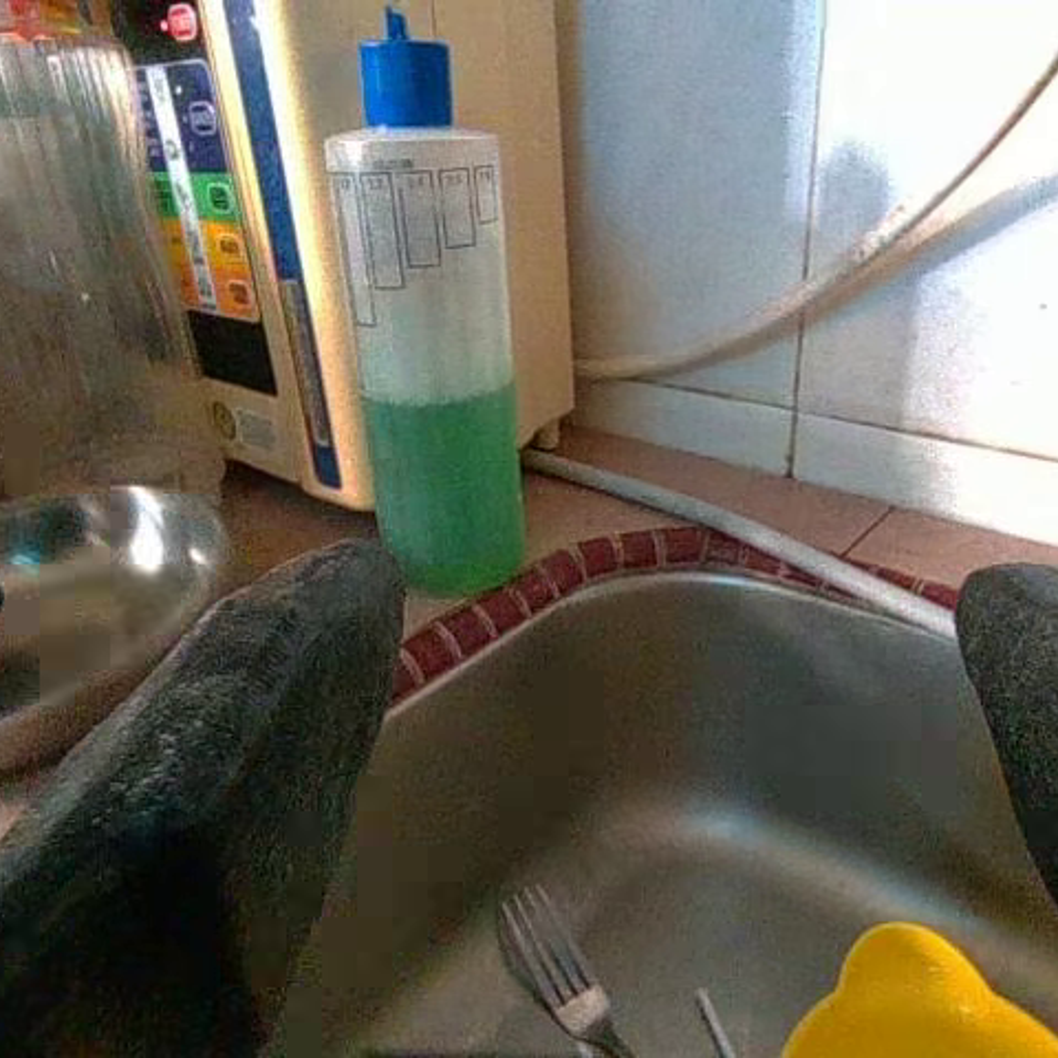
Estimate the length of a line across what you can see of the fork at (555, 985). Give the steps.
Real size ~ 2.5 cm
Opposite edges: (534, 998), (587, 966)
Size in the image = sqrt((587 - 534)**2 + (998 - 966)**2) = 62 px
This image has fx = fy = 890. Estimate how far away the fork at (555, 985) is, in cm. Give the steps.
Distance from the camera = focal length * real size / size in the image = 890 * 2.5 / 62 = 35.9 cm
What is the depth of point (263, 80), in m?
0.312
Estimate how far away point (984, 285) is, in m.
0.361
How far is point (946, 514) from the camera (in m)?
0.406
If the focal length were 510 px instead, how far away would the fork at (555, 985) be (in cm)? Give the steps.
Distance from the camera = focal length * real size / size in the image = 510 * 2.5 / 62 = 20.6 cm
